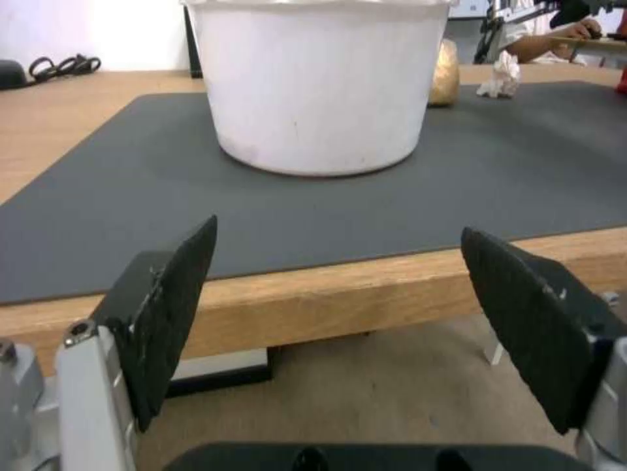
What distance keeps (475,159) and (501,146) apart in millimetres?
51

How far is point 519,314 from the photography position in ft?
0.309

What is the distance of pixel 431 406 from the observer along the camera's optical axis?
1.024m

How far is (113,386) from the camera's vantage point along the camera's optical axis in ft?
0.228

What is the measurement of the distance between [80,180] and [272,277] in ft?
0.604

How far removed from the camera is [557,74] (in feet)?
2.227

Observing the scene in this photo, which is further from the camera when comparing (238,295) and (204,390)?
(204,390)

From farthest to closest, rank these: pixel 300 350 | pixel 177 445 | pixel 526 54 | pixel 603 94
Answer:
1. pixel 526 54
2. pixel 300 350
3. pixel 177 445
4. pixel 603 94

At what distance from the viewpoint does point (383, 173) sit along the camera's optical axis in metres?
0.259

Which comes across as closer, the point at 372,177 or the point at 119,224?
the point at 119,224

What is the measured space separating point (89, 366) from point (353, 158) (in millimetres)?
203

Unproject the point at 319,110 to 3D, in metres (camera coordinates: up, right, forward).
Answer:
(0.065, 0.005, 0.223)

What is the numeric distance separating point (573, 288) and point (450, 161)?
8.28 inches

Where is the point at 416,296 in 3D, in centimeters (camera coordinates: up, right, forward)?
(-2.4, 5.4, 16.6)

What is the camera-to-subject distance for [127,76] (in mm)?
628

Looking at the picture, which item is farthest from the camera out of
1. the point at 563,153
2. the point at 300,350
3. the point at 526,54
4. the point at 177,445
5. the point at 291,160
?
the point at 526,54

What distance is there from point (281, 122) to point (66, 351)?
0.594ft

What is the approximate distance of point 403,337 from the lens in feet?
4.040

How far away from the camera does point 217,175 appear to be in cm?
25.3

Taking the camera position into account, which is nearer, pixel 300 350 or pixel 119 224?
pixel 119 224

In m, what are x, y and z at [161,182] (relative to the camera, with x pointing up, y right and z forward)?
(0.030, -0.116, 0.243)

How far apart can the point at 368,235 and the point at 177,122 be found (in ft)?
0.918

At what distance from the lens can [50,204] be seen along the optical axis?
21.3 cm
